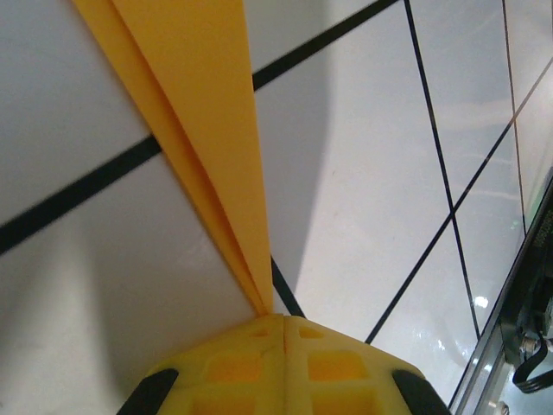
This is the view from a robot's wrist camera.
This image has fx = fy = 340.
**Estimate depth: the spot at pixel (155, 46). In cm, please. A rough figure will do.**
6 centimetres

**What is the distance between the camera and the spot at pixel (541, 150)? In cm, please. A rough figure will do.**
26 centimetres

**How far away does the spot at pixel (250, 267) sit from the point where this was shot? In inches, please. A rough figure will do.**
3 inches

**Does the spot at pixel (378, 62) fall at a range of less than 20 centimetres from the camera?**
Yes

